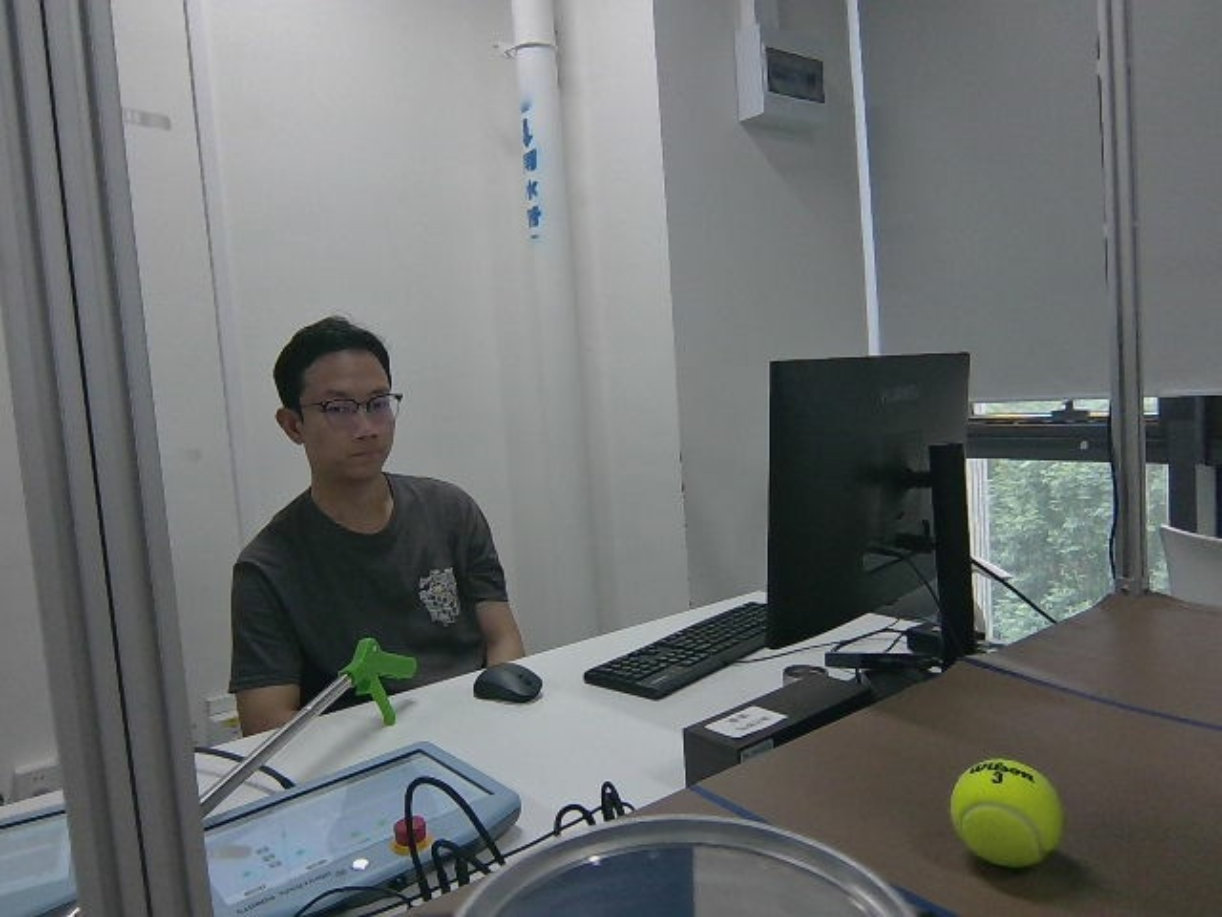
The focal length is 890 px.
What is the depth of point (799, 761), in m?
0.767
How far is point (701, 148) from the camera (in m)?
2.398
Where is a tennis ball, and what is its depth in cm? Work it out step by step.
Pixel: (1007, 816)
Edge pixels: (1006, 759), (1006, 866)
Apparent span = 866 - 759 = 107 px
True span ~ 6.7 cm
Depth = focal length * true span / apparent span = 890 * 6.7 / 107 = 55.7 cm
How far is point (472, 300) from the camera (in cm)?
265.8
